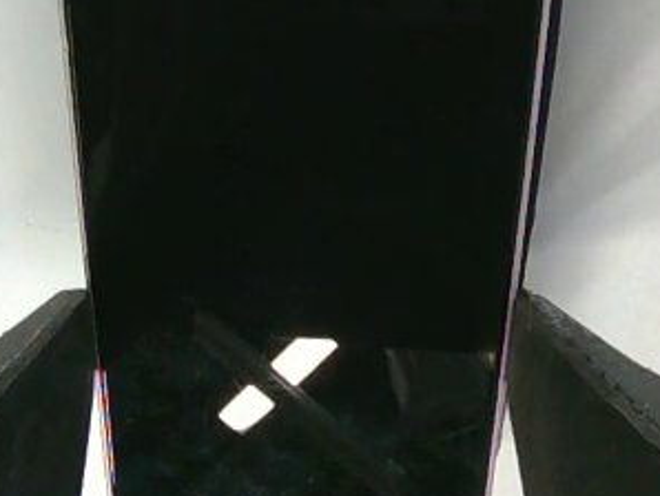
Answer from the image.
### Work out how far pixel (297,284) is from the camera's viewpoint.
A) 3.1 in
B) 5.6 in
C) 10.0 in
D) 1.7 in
B

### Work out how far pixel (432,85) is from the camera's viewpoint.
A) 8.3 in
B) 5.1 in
B

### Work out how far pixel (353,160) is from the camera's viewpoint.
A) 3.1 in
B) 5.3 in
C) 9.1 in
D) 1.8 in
B

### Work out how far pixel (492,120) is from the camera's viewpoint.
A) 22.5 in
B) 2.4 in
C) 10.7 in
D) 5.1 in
D

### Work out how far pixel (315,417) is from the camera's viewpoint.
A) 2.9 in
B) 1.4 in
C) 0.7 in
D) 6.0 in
D

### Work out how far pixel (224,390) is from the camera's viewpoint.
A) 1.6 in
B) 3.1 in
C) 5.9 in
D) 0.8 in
C

